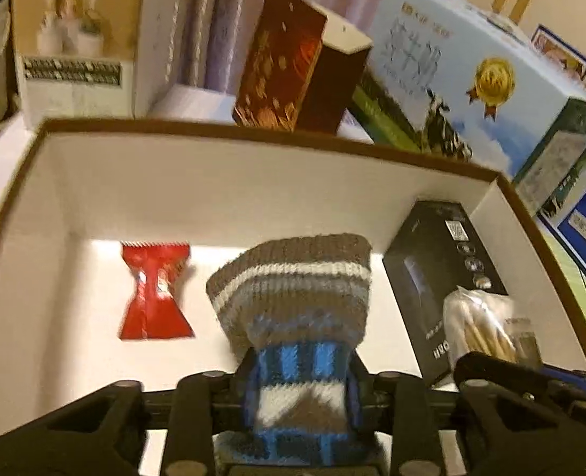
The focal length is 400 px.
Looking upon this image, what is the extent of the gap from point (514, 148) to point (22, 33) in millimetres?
462

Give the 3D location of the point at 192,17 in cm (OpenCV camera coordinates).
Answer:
(-32.2, -70.1, 109.8)

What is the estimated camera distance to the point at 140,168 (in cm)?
24.6

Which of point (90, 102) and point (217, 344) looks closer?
point (217, 344)

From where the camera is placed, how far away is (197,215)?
0.937 ft

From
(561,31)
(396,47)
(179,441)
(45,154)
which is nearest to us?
(179,441)

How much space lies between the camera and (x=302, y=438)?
0.098m

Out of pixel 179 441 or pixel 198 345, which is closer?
pixel 179 441

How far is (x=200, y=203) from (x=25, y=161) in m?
0.128

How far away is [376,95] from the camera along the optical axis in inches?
18.41

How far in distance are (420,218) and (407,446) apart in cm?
25.3

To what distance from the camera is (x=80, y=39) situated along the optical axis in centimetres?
28.6

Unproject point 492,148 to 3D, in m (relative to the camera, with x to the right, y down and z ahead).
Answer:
(0.185, -0.086, 0.332)

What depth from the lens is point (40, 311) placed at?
0.211 meters

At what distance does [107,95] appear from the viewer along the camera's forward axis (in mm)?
334

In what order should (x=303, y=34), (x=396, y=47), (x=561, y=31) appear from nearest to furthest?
(x=303, y=34) → (x=396, y=47) → (x=561, y=31)

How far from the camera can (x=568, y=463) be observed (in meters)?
0.049

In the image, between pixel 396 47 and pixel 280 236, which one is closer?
pixel 280 236

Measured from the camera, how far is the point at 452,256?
0.269 m

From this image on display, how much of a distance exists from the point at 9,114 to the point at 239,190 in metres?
1.367

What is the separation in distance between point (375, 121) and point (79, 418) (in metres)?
0.474

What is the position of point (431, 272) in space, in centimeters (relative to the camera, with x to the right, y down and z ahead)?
(10.3, 2.5, 28.3)

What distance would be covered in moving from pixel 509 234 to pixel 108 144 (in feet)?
0.974
